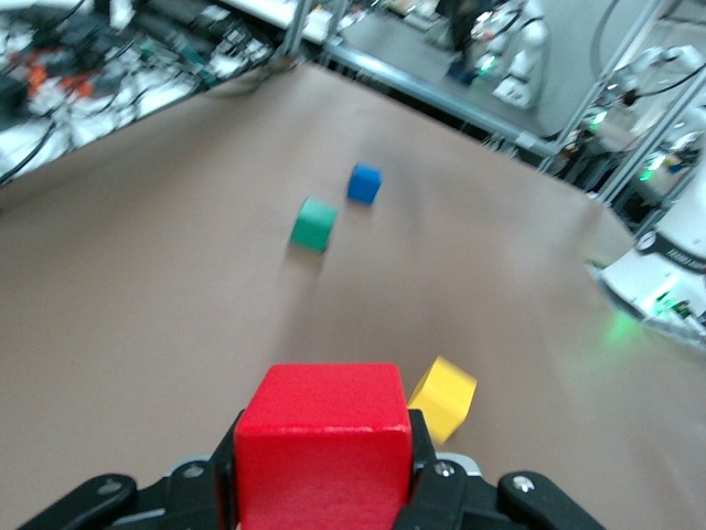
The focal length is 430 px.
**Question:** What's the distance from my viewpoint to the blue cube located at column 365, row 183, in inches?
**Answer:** 30.3 inches.

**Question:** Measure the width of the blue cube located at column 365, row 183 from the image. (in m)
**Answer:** 0.056 meters.

